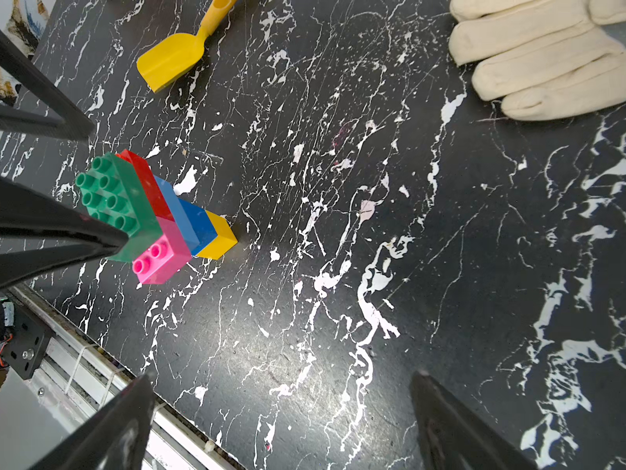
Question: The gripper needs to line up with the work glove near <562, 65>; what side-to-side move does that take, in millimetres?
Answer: Maybe 208 millimetres to the right.

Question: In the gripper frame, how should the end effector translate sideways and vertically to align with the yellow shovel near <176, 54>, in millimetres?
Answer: The gripper should go 147 millimetres to the left and 136 millimetres up.

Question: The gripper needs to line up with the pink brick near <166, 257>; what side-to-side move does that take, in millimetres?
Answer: Maybe 79 millimetres to the left.

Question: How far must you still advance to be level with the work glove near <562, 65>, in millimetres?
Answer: Approx. 171 millimetres.

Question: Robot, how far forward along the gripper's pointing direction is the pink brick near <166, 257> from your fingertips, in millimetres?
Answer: 87 millimetres along the approach axis.

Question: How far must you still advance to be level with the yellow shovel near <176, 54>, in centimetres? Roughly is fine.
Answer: 35 centimetres.

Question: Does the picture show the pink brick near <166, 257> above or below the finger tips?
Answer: The pink brick near <166, 257> appears above the finger tips in the picture.

